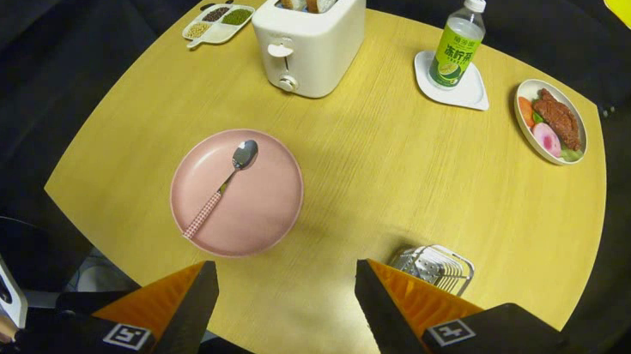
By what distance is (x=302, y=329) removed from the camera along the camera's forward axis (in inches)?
12.72

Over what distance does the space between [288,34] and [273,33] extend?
2.3 centimetres

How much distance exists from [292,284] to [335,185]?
167 millimetres

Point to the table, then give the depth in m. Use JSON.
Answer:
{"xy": [385, 183], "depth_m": 0.396}

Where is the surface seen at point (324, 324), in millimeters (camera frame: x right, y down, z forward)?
(16, 224, 325)

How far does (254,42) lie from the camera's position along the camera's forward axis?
52.9cm

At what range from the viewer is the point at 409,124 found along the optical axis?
0.427 meters

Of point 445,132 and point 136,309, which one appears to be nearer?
point 136,309

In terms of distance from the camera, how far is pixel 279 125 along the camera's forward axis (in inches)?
17.35

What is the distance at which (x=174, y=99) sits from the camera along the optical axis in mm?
475

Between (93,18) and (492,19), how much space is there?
1131mm

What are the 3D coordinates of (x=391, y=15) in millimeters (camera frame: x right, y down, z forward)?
(190, -424, 538)

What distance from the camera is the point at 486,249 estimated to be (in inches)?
13.68

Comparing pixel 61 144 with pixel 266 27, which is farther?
pixel 61 144

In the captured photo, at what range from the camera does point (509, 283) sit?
322mm

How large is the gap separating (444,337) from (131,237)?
0.459m

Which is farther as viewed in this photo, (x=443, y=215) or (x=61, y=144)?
(x=61, y=144)

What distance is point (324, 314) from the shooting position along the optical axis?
33.0cm
